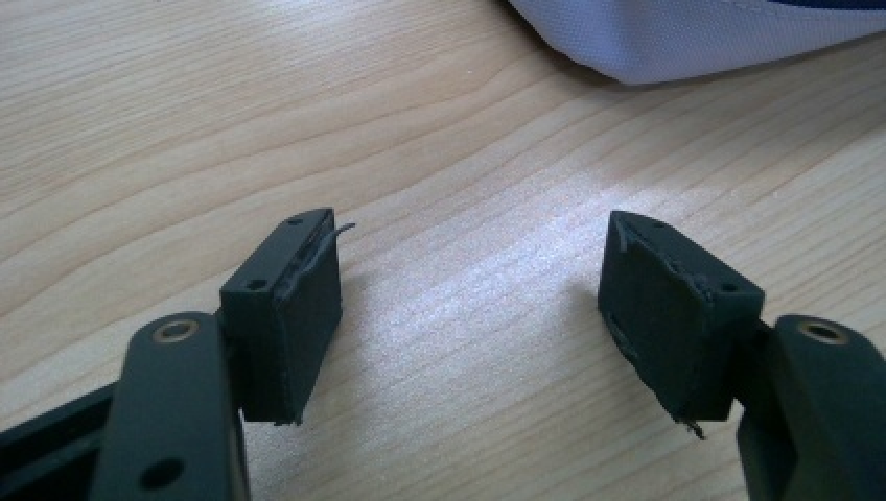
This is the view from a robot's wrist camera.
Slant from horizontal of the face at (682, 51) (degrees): 85°
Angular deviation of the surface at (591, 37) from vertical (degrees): 26°
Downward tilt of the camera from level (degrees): 63°
